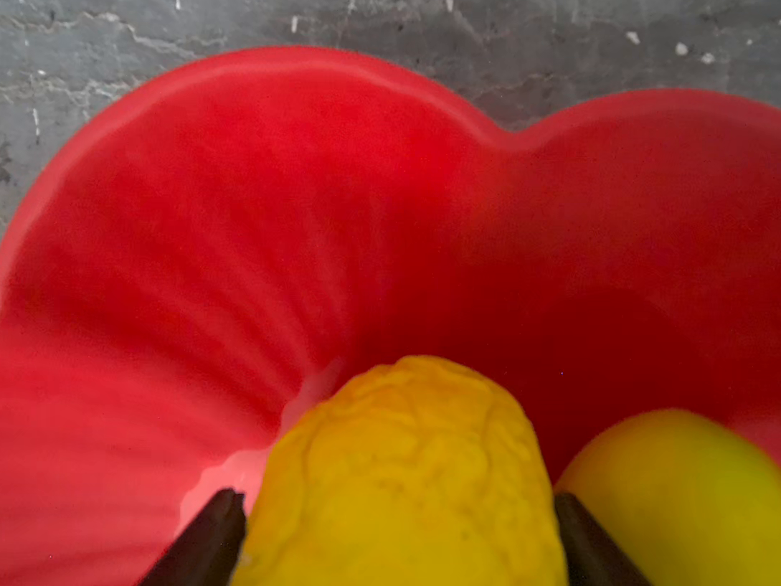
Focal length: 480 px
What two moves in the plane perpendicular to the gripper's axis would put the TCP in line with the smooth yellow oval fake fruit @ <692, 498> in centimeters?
In the plane normal to the approach direction, the tool must move to align with the smooth yellow oval fake fruit @ <692, 498> by 5.1 cm to the right and 1.2 cm up.
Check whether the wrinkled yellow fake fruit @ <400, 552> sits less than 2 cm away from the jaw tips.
No
